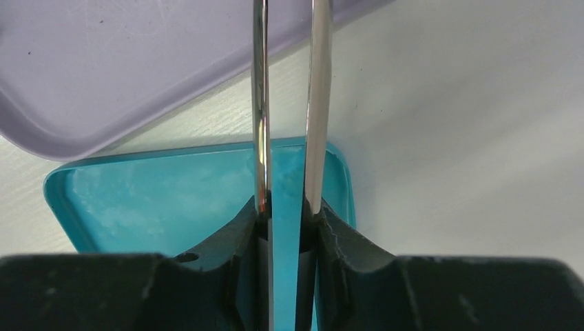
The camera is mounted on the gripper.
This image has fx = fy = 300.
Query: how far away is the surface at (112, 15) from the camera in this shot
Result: 13.8 cm
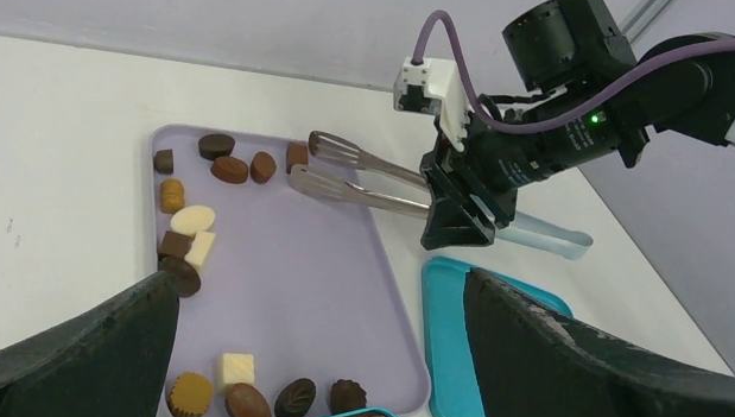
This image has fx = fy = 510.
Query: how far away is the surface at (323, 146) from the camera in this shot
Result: 55.5 cm
